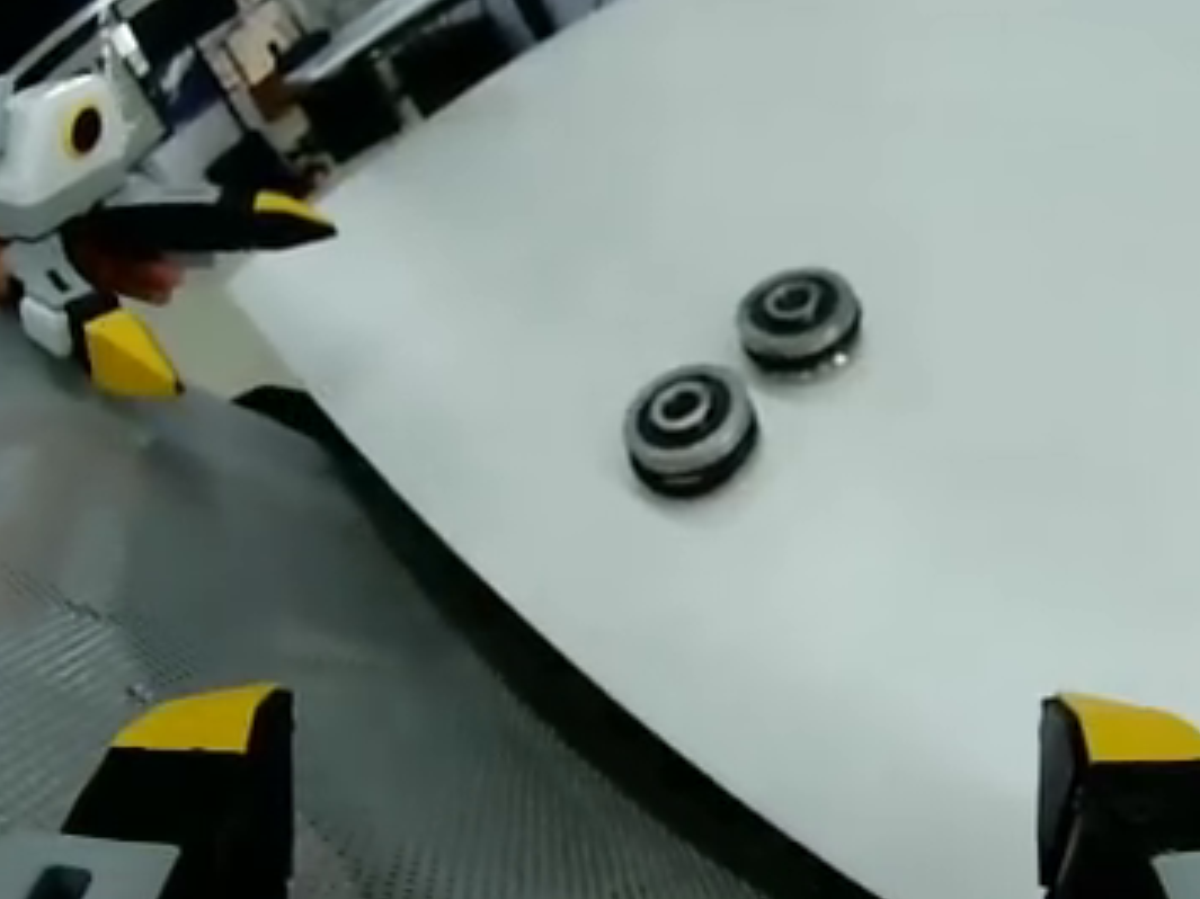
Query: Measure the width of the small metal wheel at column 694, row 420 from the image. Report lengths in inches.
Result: 1.6 in
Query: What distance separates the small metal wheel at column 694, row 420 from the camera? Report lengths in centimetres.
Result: 21.5 cm
